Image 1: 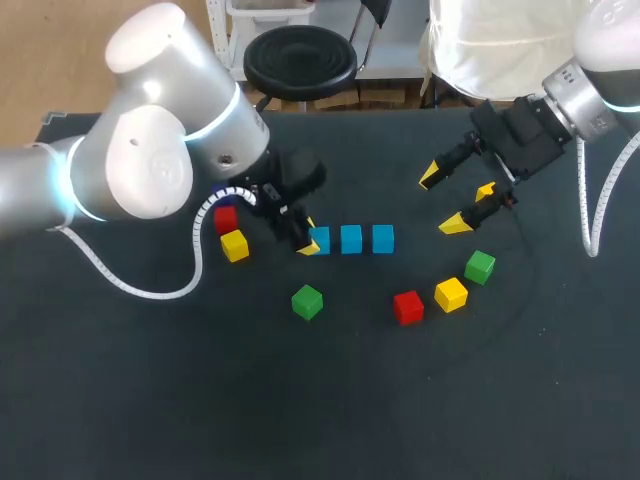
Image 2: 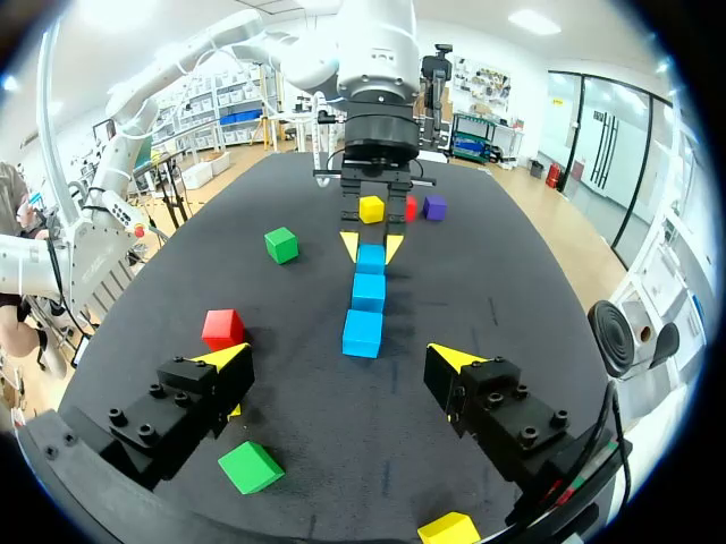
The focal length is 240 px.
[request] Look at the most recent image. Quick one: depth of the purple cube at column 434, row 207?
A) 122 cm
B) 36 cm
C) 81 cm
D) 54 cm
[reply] B) 36 cm
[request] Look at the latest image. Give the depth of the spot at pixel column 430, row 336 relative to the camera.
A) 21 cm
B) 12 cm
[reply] A) 21 cm
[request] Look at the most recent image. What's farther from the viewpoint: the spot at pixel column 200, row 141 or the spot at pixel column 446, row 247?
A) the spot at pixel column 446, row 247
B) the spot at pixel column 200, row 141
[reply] B) the spot at pixel column 200, row 141
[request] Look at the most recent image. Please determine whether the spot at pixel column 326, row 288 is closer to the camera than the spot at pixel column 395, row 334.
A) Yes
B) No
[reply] B) No
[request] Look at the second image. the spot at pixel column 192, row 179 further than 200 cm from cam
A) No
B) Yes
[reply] B) Yes
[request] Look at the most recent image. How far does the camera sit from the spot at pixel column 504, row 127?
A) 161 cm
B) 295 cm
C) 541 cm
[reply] B) 295 cm
